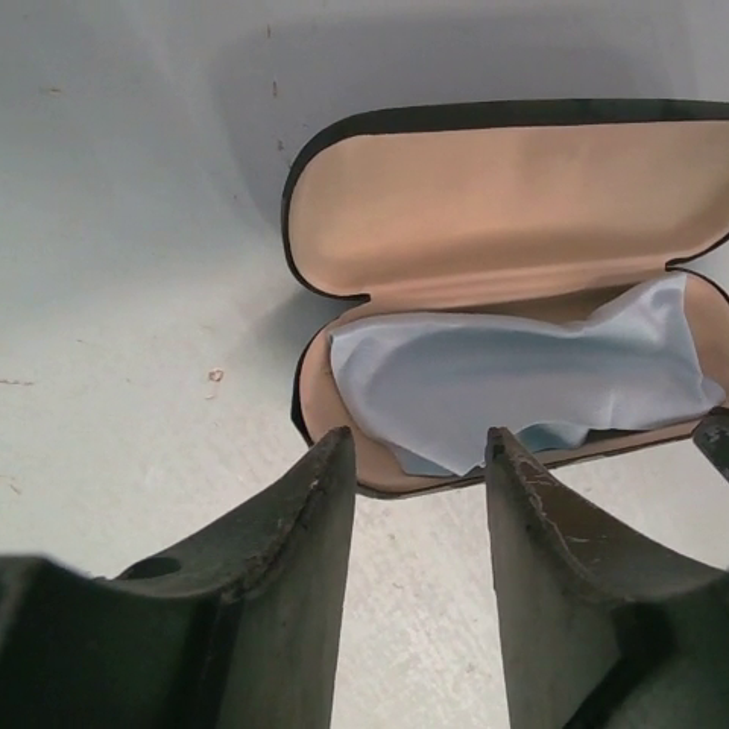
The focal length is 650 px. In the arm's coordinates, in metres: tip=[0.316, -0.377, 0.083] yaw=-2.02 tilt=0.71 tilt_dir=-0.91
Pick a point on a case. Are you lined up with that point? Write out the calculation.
Case: pixel (491, 205)
Spot straight below the gripper: (362, 388)
Offset right in the picture ≈ 0.041 m
Offset up in the picture ≈ 0.052 m
Picture right, in the arm's axes = (cos(yaw), sin(yaw)) = (cos(-2.02), sin(-2.02)) = (-0.434, -0.901)
Picture up, in the arm's axes = (-sin(yaw), cos(yaw)) = (0.901, -0.434)
Move = offset right × picture right + offset up × picture up = 0.041 × (-0.434, -0.901) + 0.052 × (0.901, -0.434) = (0.029, -0.060) m
Goal = tip + move = (0.316, -0.377) + (0.029, -0.060) = (0.345, -0.437) m
Distance to move = √(0.029² + (-0.060)²) = 0.067 m
Lined up (within 0.02 m)? 0.067 ≥ 0.02, so no
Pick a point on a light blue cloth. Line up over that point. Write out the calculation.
Light blue cloth: pixel (442, 375)
Spot straight below the gripper: (362, 388)
Offset right in the picture ≈ 0.026 m
Offset up in the picture ≈ 0.002 m
Picture right, in the arm's axes = (cos(yaw), sin(yaw)) = (cos(-2.02), sin(-2.02)) = (-0.434, -0.901)
Picture up, in the arm's axes = (-sin(yaw), cos(yaw)) = (0.901, -0.434)
Move = offset right × picture right + offset up × picture up = 0.026 × (-0.434, -0.901) + 0.002 × (0.901, -0.434) = (-0.009, -0.024) m
Goal = tip + move = (0.316, -0.377) + (-0.009, -0.024) = (0.307, -0.401) m
Distance to move = √((-0.009)² + (-0.024)²) = 0.026 m
Lined up to begin with (within 0.02 m)? 0.026 ≥ 0.02, so no
